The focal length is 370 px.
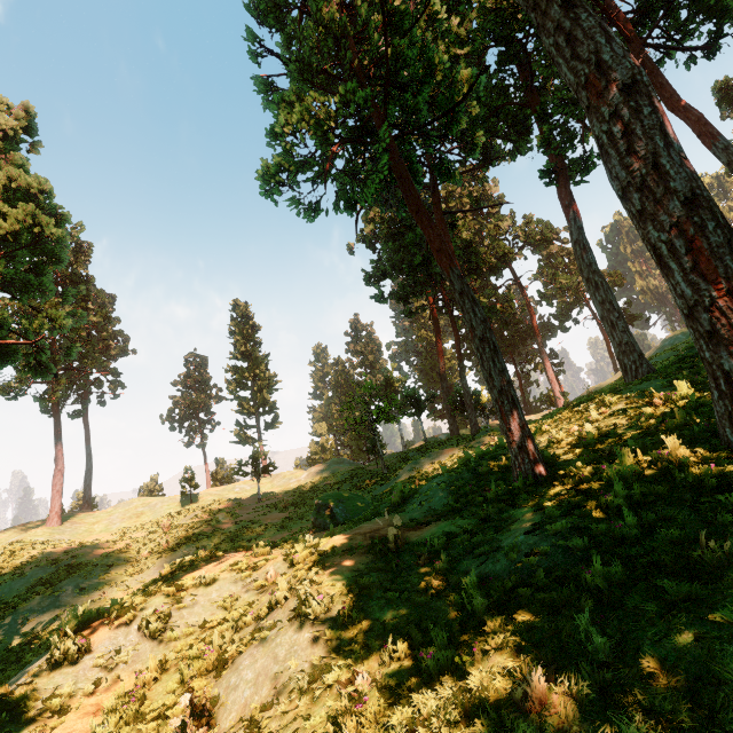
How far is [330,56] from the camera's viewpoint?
16.3 meters

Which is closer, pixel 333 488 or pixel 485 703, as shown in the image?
pixel 485 703

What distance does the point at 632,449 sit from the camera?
24.0 feet

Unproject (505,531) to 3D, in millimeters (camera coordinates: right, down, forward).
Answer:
(2512, 2988, 6617)

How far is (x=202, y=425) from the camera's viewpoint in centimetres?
5297

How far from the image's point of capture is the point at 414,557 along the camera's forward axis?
24.6ft

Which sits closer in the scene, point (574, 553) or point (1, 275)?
point (574, 553)

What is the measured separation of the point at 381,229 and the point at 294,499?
2963cm

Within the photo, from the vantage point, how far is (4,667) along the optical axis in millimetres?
12992

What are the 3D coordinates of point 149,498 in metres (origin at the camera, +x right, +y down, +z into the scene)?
(-23.48, 14.31, 39.66)

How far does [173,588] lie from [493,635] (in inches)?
343

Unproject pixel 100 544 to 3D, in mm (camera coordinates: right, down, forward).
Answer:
(-19038, 12733, 26203)

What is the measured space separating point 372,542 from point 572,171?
24.3m

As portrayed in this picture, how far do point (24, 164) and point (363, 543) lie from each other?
2092 centimetres

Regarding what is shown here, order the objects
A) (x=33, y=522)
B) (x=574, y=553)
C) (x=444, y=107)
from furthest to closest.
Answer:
(x=33, y=522)
(x=444, y=107)
(x=574, y=553)

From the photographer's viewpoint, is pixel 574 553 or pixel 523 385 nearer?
pixel 574 553

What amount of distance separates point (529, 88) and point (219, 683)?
2816cm

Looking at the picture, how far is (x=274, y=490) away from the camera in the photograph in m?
39.1

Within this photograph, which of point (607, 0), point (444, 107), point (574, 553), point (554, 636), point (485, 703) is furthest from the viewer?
point (607, 0)

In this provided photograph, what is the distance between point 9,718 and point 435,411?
58581mm

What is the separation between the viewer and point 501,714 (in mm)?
3260

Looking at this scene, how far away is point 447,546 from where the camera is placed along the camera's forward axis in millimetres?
7273

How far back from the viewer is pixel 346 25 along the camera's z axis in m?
11.5
